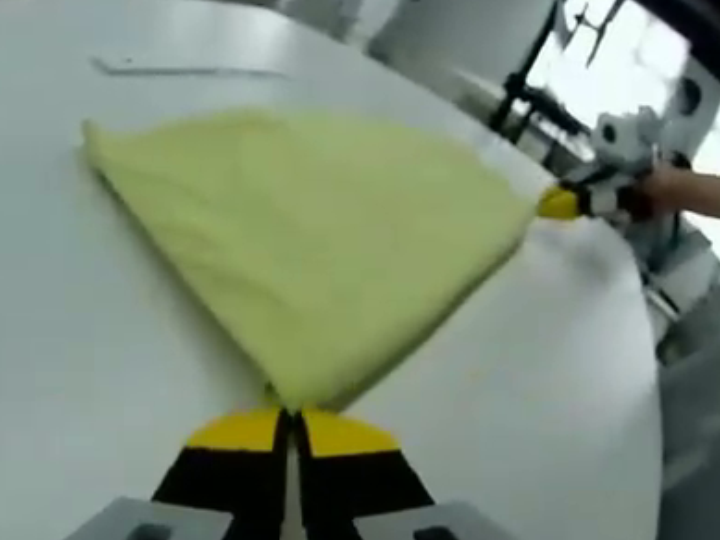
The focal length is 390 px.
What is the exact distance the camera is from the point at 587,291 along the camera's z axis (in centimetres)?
36.8

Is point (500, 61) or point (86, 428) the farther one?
point (500, 61)

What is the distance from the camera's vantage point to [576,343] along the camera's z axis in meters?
0.276

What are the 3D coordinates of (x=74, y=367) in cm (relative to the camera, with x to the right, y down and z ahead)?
(-9.4, 3.5, 10.4)

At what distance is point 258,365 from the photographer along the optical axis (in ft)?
0.445

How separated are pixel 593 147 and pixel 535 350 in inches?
11.42

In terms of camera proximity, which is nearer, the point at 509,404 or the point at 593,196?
the point at 509,404

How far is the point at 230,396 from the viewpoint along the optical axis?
129 millimetres

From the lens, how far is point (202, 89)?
12.51 inches

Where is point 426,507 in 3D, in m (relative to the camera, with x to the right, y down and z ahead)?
(0.015, 0.046, 0.066)

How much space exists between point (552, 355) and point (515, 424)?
0.085 metres

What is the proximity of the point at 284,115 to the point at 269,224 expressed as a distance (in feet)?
0.538

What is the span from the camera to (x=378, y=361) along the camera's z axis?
0.167 metres

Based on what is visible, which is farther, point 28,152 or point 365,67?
point 365,67

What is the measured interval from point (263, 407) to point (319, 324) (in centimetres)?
4.4

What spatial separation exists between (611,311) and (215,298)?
1.324ft

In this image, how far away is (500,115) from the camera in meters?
0.992

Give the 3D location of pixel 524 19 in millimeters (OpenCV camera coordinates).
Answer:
(2072, -2798, 3601)

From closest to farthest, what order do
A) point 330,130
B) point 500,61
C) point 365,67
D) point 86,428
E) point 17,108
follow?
1. point 86,428
2. point 17,108
3. point 330,130
4. point 365,67
5. point 500,61

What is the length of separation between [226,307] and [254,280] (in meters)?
0.021

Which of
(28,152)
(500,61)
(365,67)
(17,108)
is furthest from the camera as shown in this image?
(500,61)

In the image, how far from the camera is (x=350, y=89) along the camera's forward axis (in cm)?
53.7

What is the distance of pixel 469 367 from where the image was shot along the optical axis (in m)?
0.199
